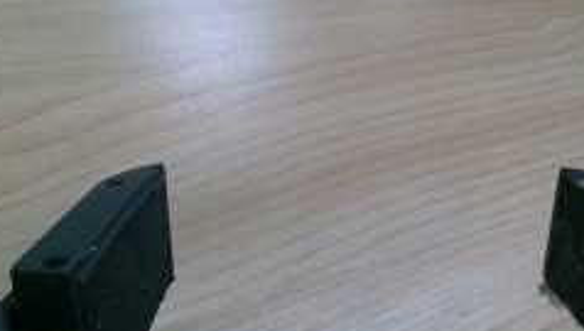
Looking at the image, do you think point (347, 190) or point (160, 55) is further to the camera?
point (160, 55)

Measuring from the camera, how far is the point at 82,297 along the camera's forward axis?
0.063 m

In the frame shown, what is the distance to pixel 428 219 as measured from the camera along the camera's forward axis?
0.495 feet

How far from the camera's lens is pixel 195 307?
0.123 metres

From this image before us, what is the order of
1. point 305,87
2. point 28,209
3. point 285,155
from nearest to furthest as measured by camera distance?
point 28,209 < point 285,155 < point 305,87

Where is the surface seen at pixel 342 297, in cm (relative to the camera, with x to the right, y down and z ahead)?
(1.3, 3.3, 13.0)

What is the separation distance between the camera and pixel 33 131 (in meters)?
0.153

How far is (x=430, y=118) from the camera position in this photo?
0.181m

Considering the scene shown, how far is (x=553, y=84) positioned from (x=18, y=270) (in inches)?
7.84

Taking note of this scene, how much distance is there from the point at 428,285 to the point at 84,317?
0.311ft

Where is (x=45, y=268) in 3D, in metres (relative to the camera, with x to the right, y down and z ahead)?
(-0.029, 0.012, 0.063)

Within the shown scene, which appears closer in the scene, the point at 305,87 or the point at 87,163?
the point at 87,163

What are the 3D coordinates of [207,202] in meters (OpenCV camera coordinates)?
(-0.023, 0.010, 0.144)

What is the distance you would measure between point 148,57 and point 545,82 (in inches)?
5.85

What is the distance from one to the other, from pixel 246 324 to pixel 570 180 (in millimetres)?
75

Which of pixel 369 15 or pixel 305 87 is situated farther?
pixel 369 15

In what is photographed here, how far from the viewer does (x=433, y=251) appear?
0.144 m

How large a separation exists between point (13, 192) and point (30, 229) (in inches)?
0.52

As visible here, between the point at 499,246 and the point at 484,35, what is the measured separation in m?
0.108

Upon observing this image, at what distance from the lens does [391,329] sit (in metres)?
0.126

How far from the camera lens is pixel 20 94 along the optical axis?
0.162 meters

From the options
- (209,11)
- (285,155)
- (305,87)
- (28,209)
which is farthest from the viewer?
(209,11)

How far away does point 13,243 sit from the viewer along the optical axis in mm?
128
